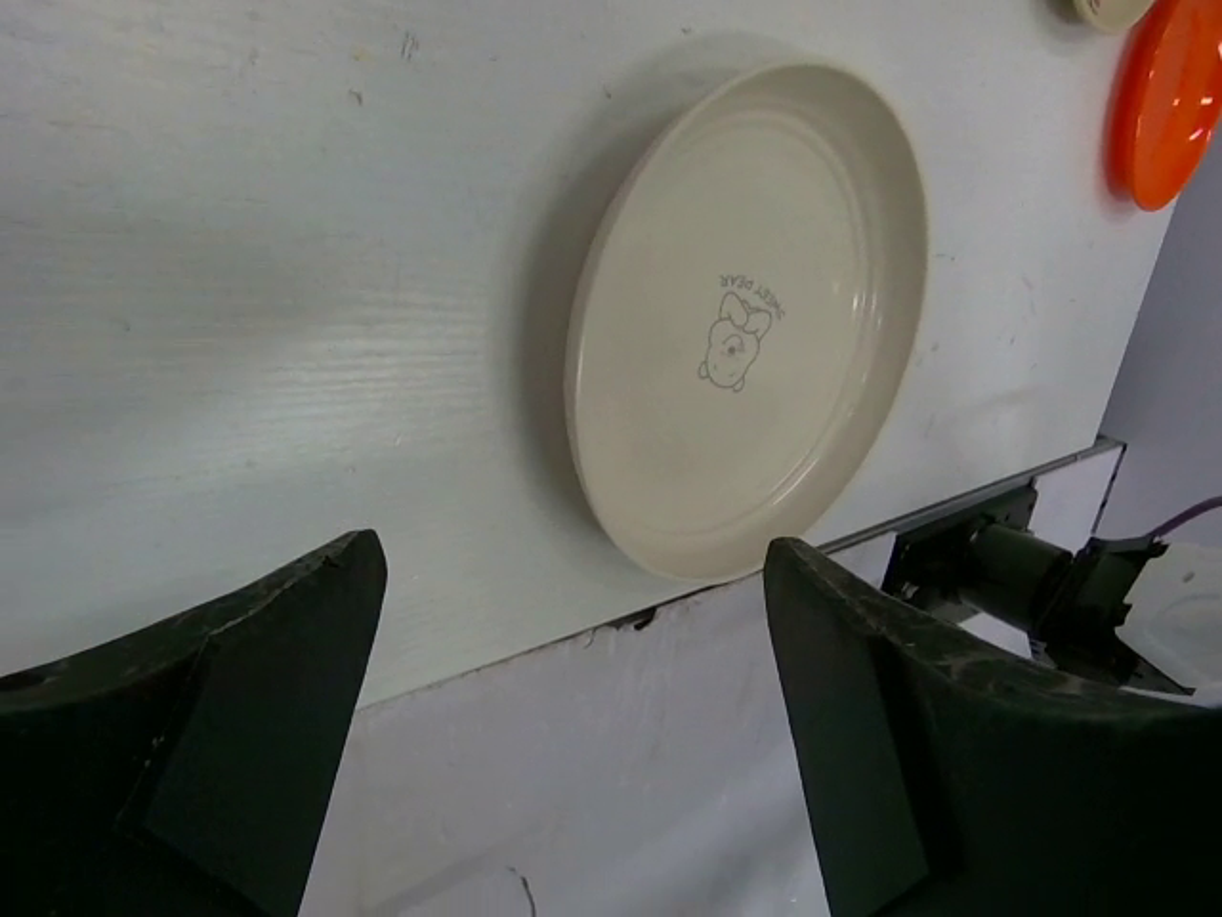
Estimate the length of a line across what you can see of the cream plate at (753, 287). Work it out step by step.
Physical size ≈ 19.0 cm
Edges: (660, 571), (828, 67)
Apparent size = √((828 - 660)² + (571 - 67)²) = 531 px
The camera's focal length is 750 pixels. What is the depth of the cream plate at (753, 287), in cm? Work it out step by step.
Distance from the camera = focal length · physical size / apparent size = 750 · 19.0 / 531 = 26.8 cm
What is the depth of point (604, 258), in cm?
22.0
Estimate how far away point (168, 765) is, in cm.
7.8
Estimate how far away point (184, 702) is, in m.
0.081
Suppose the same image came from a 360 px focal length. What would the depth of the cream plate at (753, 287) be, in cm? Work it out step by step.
Distance from the camera = focal length · physical size / apparent size = 360 · 19.0 / 531 = 12.9 cm
